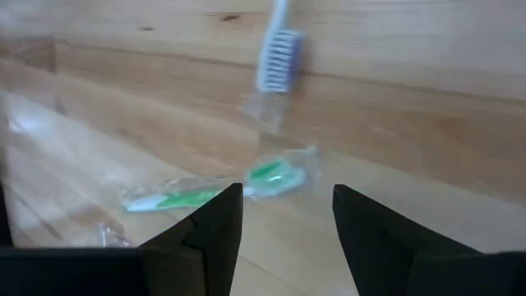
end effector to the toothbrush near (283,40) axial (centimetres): 4.0
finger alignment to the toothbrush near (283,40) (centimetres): 0.1 to the left, then 5.9 up
